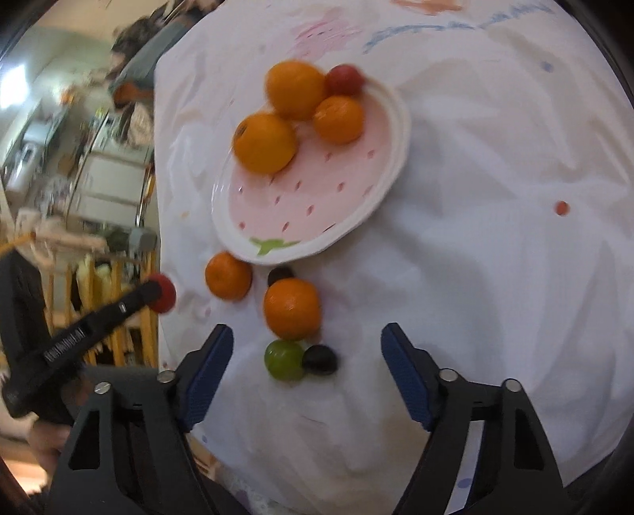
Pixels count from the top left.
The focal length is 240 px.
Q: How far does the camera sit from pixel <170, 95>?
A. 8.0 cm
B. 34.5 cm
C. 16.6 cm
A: B. 34.5 cm
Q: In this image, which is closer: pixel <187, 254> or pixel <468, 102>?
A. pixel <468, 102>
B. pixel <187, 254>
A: A. pixel <468, 102>
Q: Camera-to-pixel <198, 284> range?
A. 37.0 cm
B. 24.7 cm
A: B. 24.7 cm
